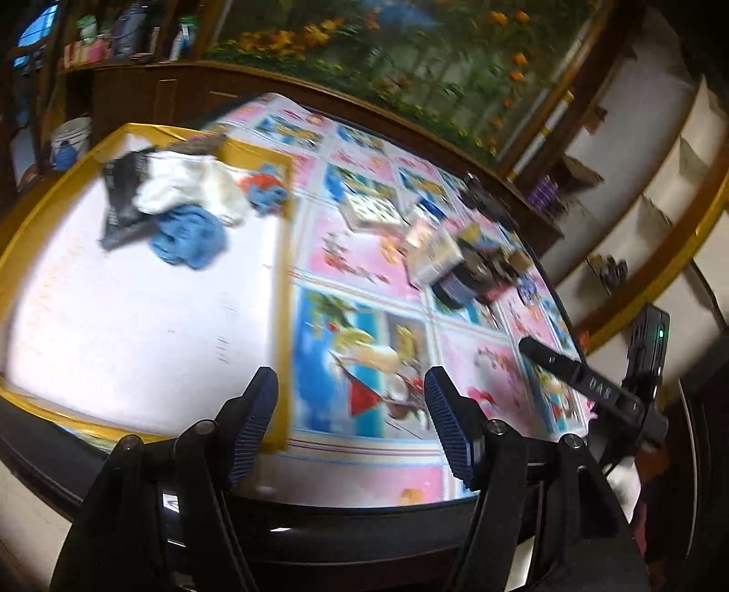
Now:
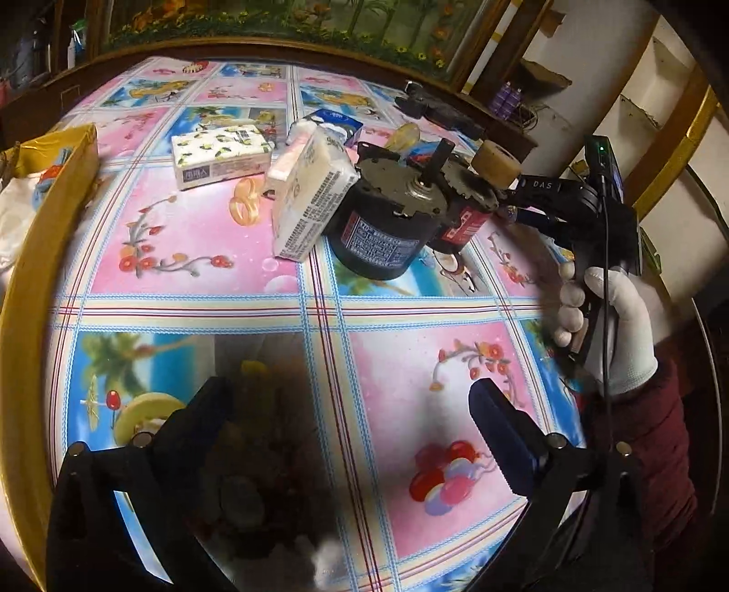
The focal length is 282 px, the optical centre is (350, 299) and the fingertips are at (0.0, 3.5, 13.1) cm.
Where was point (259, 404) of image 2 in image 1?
[406, 347]
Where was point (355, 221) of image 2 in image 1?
[451, 276]
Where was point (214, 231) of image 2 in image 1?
[375, 261]
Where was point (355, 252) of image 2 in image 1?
[446, 292]
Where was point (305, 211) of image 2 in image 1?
[435, 266]
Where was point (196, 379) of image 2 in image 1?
[377, 328]
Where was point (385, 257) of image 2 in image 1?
[461, 298]
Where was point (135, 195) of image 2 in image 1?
[319, 221]
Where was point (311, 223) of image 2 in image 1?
[435, 273]
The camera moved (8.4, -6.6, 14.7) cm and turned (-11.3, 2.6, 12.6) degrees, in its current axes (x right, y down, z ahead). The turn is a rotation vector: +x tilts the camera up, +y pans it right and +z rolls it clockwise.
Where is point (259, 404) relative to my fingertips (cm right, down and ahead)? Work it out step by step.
Same point in image 1: (406, 347)
Lens distortion: too large to triangulate
Estimated depth ~ 11.6 cm
Right of the camera ~ -4.1 cm
Down from the camera ~ 4.7 cm
From the fingertips = (right, down, depth) - fingertips = (-4.1, 4.7, 11.6) - (0.0, 3.5, 13.1) = (-4.1, 1.2, -1.5) cm
Would the fingertips close on that exact spot? maybe
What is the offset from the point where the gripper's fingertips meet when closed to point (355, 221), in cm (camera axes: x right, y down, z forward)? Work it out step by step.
Same point in image 1: (451, 276)
Lens distortion: too large to triangulate
Estimated depth ~ 15.2 cm
Right of the camera = (x - centre x) * depth / focal length = (355 - 350) * 15.2 / 282 = 0.3 cm
Down from the camera = (y - centre y) * depth / focal length = (221 - 299) * 15.2 / 282 = -4.2 cm
From the fingertips = (right, down, depth) - fingertips = (0.3, -4.2, 15.2) - (0.0, 3.5, 13.1) = (0.3, -7.7, 2.1) cm
Would the fingertips close on that exact spot? no
